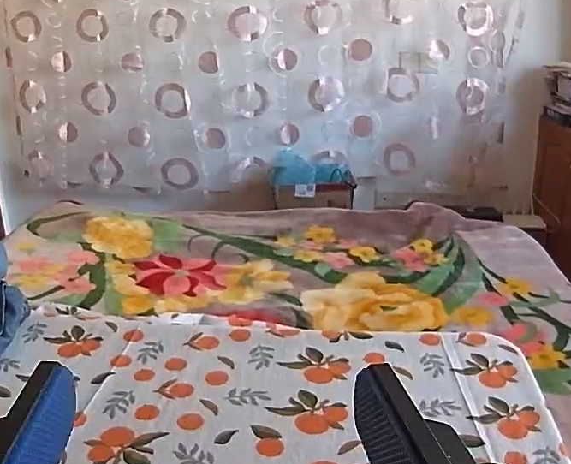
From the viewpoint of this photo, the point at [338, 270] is 52 inches away.
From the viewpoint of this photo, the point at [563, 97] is 83 inches away.
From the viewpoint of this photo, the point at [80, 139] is 91 inches away.
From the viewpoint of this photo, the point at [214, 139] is 91 inches away.
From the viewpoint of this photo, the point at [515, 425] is 18 inches away.
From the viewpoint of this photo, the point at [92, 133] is 90 inches away.
